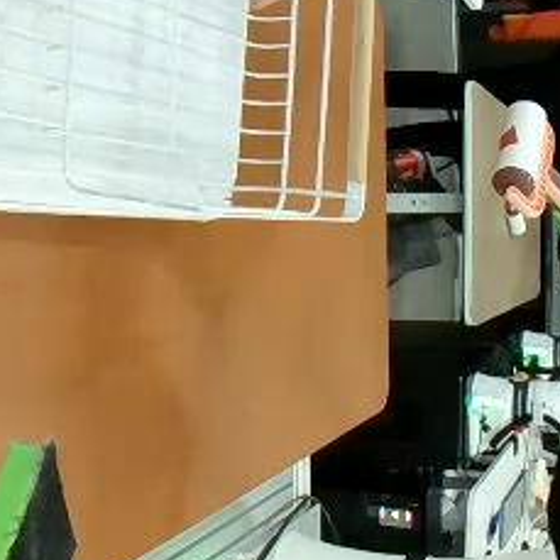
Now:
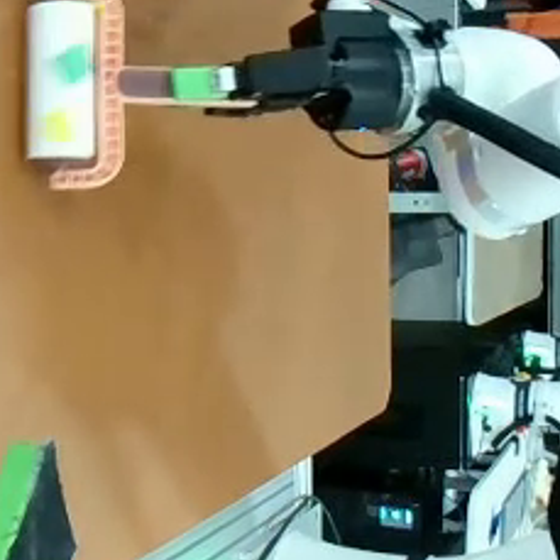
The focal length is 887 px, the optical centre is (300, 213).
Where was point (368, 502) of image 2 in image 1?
[366, 502]
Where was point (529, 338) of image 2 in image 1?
[527, 338]
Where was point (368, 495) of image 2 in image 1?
[366, 495]
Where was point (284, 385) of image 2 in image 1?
[282, 386]
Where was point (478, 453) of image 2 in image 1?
[476, 453]
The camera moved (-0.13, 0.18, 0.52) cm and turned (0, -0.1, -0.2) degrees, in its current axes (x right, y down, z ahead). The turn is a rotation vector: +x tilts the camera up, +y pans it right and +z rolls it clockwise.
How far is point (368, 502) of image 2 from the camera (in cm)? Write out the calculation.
In image 1: (366, 502)
Lens distortion: too large to triangulate
Depth ≈ 222.9 cm
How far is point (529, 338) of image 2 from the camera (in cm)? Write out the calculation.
In image 1: (527, 338)
Lens distortion: too large to triangulate
Depth ≈ 239.4 cm
